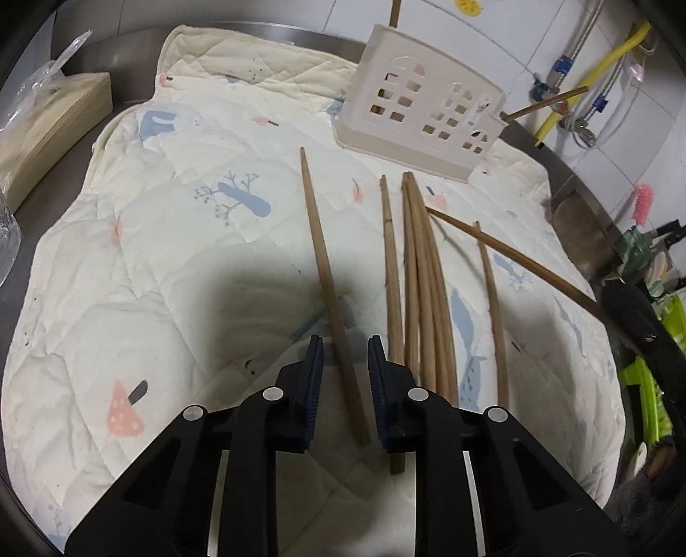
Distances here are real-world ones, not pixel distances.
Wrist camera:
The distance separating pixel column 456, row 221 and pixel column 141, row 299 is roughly 24.4 centimeters.
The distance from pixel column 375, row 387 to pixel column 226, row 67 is 37.1 centimeters.
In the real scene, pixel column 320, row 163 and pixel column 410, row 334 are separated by 17.1 centimeters, point to point.
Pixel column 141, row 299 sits 10.9 centimeters from the camera.
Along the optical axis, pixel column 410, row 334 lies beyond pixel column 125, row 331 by 5.5 centimeters.
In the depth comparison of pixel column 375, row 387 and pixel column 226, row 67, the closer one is pixel column 375, row 387.
